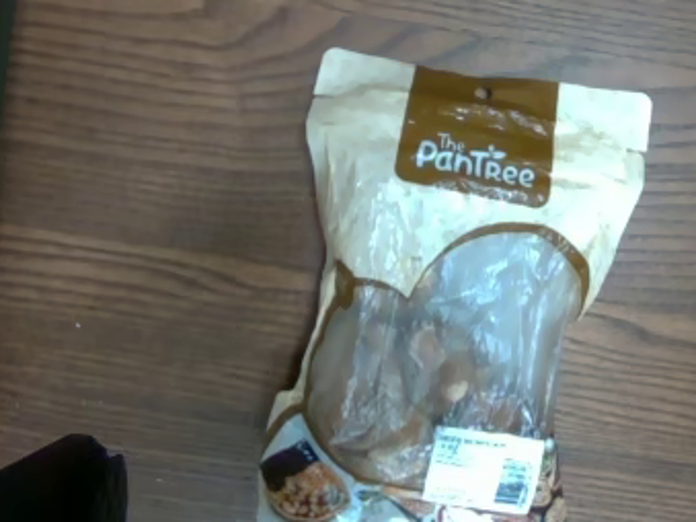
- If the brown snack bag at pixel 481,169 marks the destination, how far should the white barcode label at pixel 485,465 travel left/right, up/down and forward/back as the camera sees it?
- 0.2cm left, then 13.1cm up, then 0.2cm forward
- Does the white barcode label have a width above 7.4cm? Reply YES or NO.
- NO
